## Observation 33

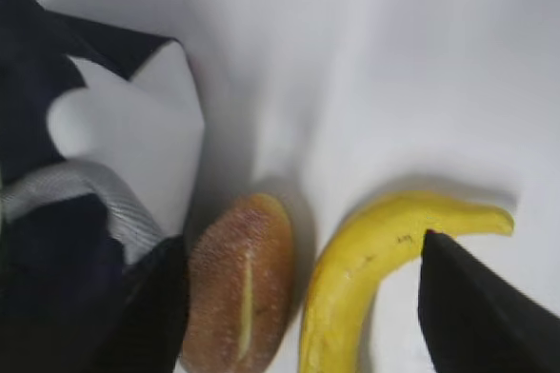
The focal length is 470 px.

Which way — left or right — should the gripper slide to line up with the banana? right
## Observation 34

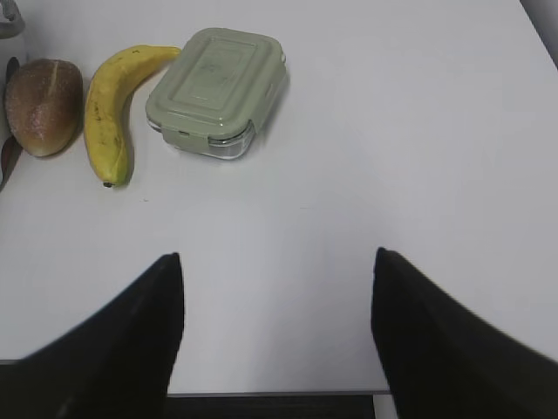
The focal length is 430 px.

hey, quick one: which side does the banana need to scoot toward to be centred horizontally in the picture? right
